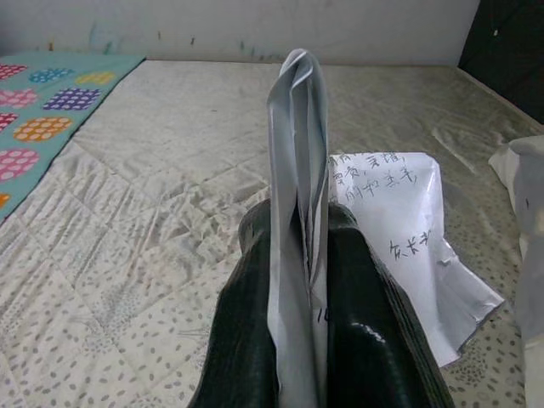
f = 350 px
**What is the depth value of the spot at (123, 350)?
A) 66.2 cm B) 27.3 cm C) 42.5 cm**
C) 42.5 cm

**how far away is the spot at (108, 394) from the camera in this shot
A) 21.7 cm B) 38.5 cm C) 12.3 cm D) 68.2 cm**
B) 38.5 cm

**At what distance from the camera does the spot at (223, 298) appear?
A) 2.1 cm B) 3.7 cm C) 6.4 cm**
C) 6.4 cm

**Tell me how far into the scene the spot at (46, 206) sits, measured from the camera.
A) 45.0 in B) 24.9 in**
B) 24.9 in

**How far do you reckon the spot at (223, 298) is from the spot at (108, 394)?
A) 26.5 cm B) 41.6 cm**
B) 41.6 cm

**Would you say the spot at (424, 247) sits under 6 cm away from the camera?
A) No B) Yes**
A) No

